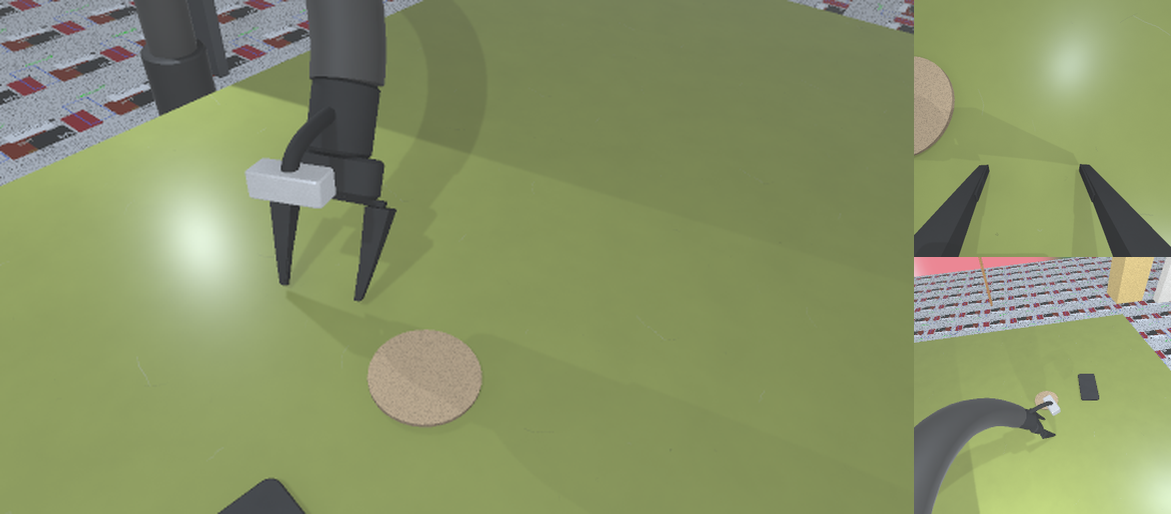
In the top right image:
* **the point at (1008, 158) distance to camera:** 12.2 cm
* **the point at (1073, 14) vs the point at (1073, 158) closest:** The point at (1073, 158)
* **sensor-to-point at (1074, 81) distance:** 13.3 cm
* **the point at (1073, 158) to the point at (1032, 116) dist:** 4.9 cm
